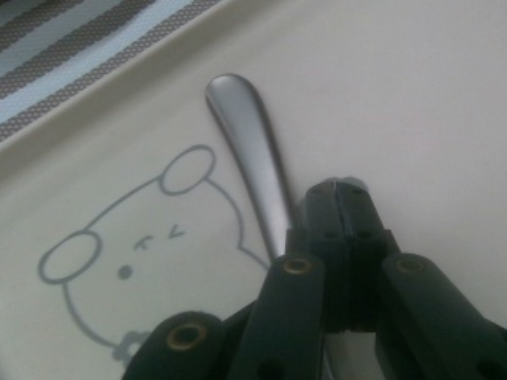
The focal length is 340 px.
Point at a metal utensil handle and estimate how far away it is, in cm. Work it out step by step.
Location: (251, 143)
Edge pixels: (241, 169), (277, 154)
Apparent size = sqrt((277 - 241)^2 + (169 - 154)^2) = 39 px
Real size ≈ 1.3 cm
Depth = focal length * real size / apparent size = 340 * 1.3 / 39 = 11.3 cm
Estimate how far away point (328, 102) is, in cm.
12.6
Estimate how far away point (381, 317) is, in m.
0.073
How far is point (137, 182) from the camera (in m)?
0.118
